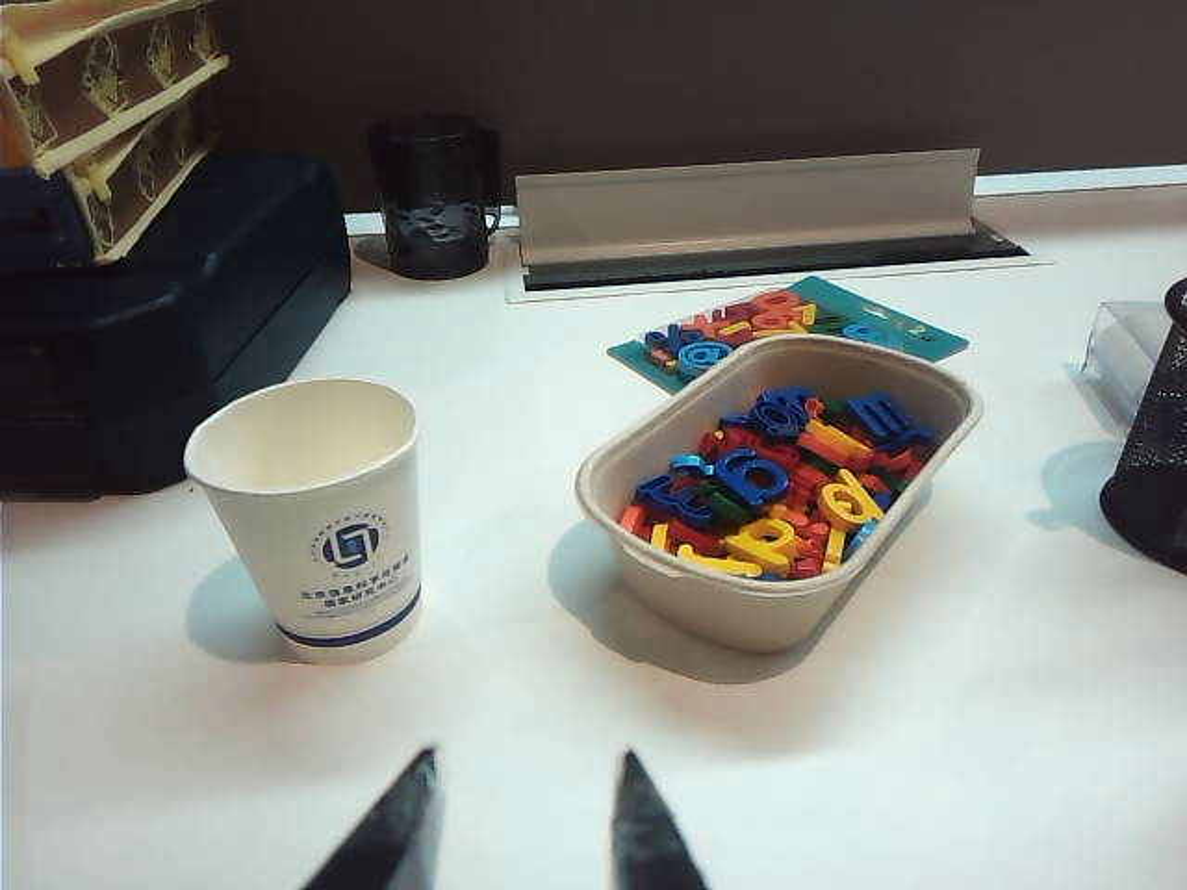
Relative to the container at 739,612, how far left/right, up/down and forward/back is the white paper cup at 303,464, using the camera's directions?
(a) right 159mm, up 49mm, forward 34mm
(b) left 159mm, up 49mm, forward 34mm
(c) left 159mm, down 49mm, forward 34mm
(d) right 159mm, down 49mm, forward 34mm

(b) left 159mm, up 49mm, forward 34mm

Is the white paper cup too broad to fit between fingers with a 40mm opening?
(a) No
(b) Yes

(b) Yes

